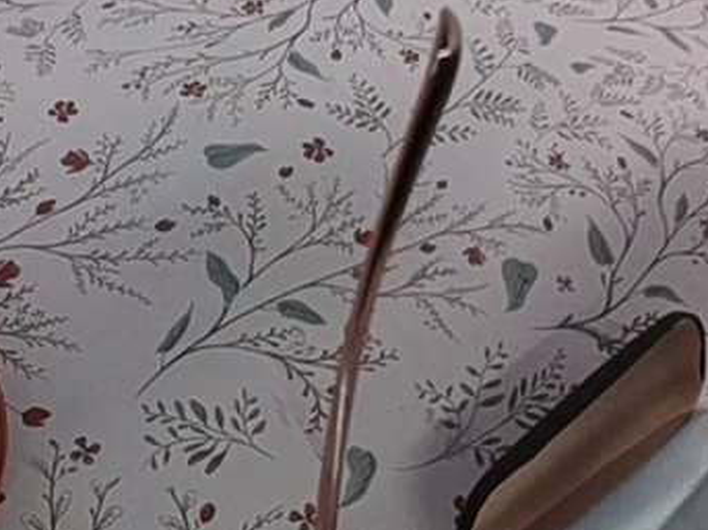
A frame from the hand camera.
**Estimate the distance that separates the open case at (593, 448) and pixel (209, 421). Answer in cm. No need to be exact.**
16 centimeters

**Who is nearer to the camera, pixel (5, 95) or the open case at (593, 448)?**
the open case at (593, 448)

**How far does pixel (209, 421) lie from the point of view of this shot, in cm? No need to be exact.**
28 centimeters

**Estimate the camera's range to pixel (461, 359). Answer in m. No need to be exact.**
0.31 meters

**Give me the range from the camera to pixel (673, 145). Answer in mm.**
435 millimeters

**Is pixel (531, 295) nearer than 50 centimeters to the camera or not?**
yes

